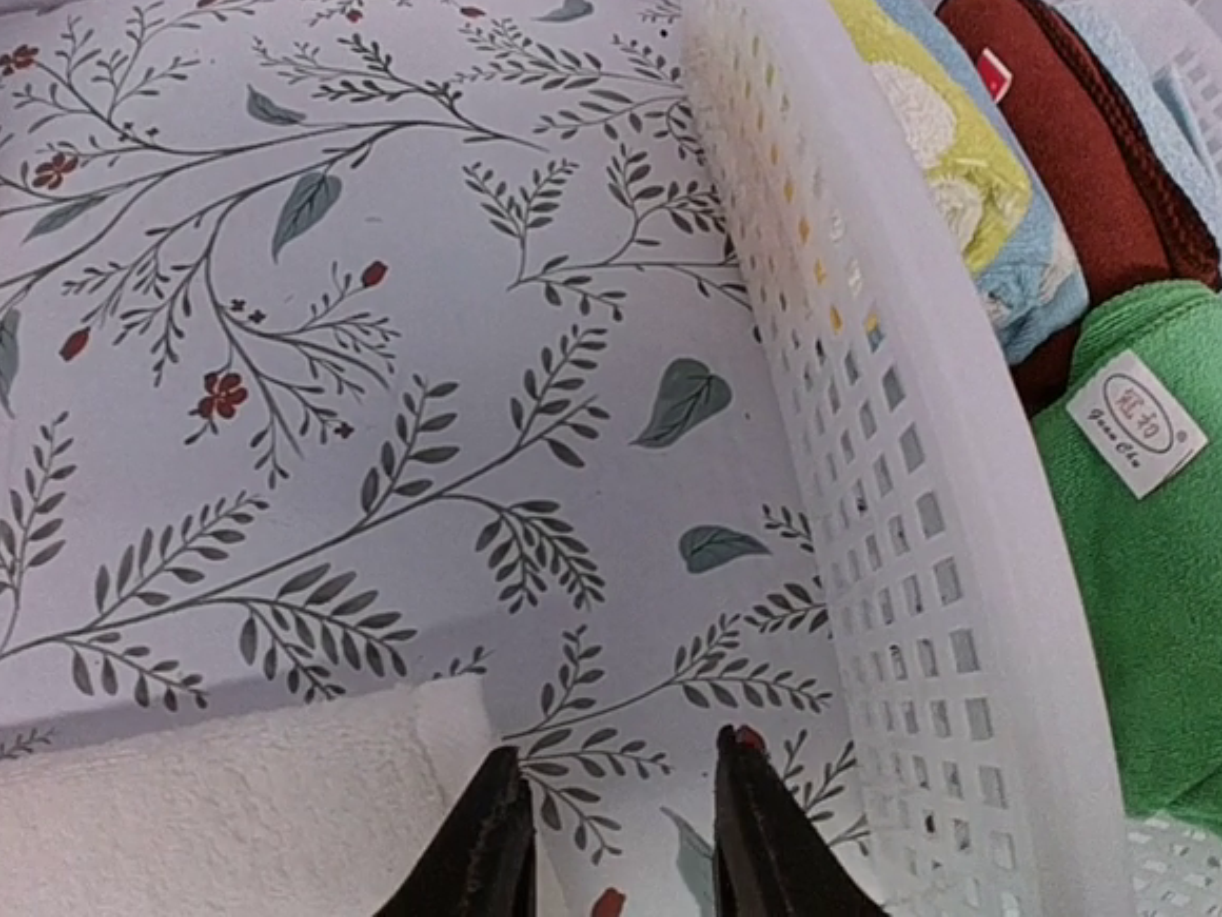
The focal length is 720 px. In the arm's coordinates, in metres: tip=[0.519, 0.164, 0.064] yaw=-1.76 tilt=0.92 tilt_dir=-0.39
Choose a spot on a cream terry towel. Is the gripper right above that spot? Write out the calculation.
Cream terry towel: at (285, 812)
Going straight down, the gripper lands at: (561, 762)
Gap right in the image ≈ -0.058 m
Gap up in the image ≈ -0.013 m
Image right, in the arm's axes = (cos(yaw), sin(yaw)) = (cos(-1.76), sin(-1.76)) = (-0.188, -0.982)
Image up, in the arm's axes = (-sin(yaw), cos(yaw)) = (0.982, -0.188)
Move = gap right * image right + gap up * image up = -0.058 * (-0.188, -0.982) + (-0.013) * (0.982, -0.188) = (-0.002, 0.059) m
Goal = tip + move = (0.519, 0.164) + (-0.002, 0.059) = (0.517, 0.223) m
Distance to move = sqrt((-0.002)^2 + 0.059^2) = 0.059 m
Lined up (within 0.02 m)? 0.059 >= 0.02, so no
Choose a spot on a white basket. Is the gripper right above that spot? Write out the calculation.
White basket: at (909, 606)
Going straight down, the gripper lands at: (561, 762)
Gap right in the image ≈ 0.049 m
Gap up in the image ≈ 0.024 m
Image right, in the arm's axes = (cos(yaw), sin(yaw)) = (cos(-1.76), sin(-1.76)) = (-0.188, -0.982)
Image up, in the arm's axes = (-sin(yaw), cos(yaw)) = (0.982, -0.188)
Move = gap right * image right + gap up * image up = 0.049 * (-0.188, -0.982) + 0.024 * (0.982, -0.188) = (0.014, -0.053) m
Goal = tip + move = (0.519, 0.164) + (0.014, -0.053) = (0.533, 0.111) m
Distance to move = sqrt(0.014^2 + (-0.053)^2) = 0.055 m
Lined up (within 0.02 m)? 0.055 >= 0.02, so no
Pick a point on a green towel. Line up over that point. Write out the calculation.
Green towel: at (1180, 568)
Going straight down, the gripper lands at: (561, 762)
Gap right in the image ≈ 0.144 m
Gap up in the image ≈ 0.028 m
Image right, in the arm's axes = (cos(yaw), sin(yaw)) = (cos(-1.76), sin(-1.76)) = (-0.188, -0.982)
Image up, in the arm's axes = (-sin(yaw), cos(yaw)) = (0.982, -0.188)
Move = gap right * image right + gap up * image up = 0.144 * (-0.188, -0.982) + 0.028 * (0.982, -0.188) = (0.000, -0.147) m
Goal = tip + move = (0.519, 0.164) + (0.000, -0.147) = (0.519, 0.017) m
Distance to move = sqrt(0.000^2 + (-0.147)^2) = 0.147 m
Already lined up (within 0.02 m)? 0.147 >= 0.02, so no
